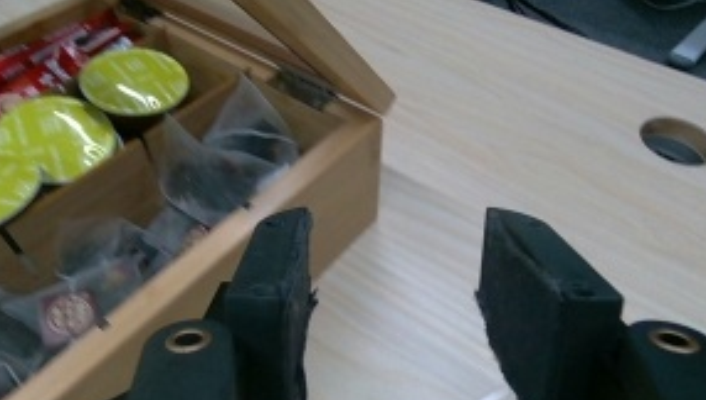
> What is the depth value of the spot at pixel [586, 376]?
72 mm
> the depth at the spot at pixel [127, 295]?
209 mm
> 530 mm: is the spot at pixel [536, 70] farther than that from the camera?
nope
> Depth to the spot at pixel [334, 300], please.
277 mm
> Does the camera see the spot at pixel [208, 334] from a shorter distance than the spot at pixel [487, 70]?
yep
